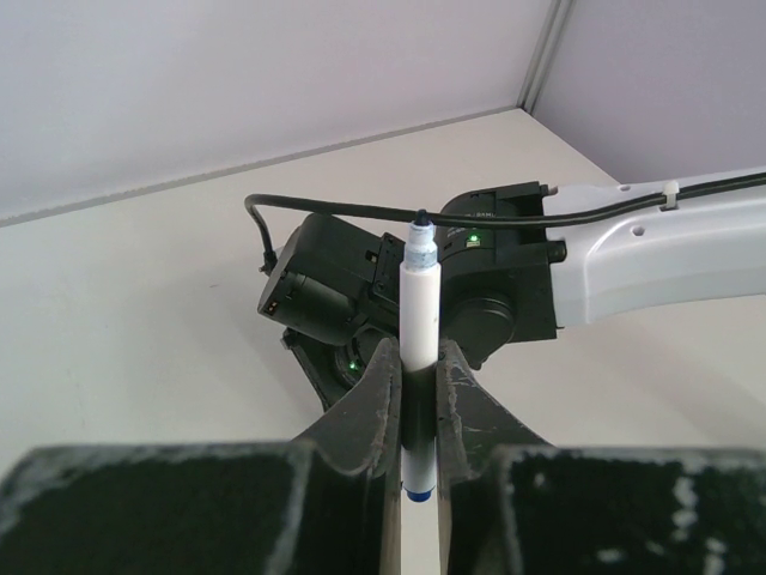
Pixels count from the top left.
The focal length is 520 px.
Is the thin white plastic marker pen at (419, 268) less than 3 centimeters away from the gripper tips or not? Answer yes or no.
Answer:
no
